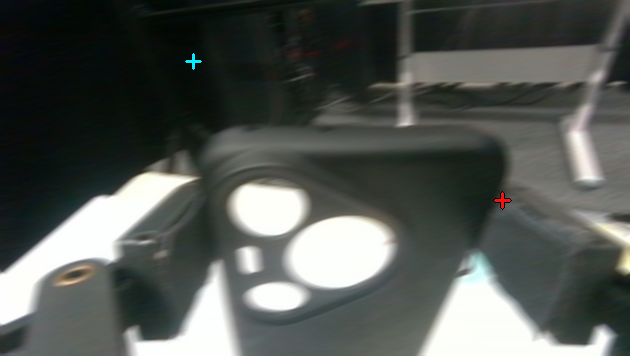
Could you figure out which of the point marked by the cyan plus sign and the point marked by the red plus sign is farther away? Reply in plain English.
It would be the point marked by the cyan plus sign.

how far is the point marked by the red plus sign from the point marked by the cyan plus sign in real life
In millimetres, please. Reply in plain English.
That's roughly 1467 mm.

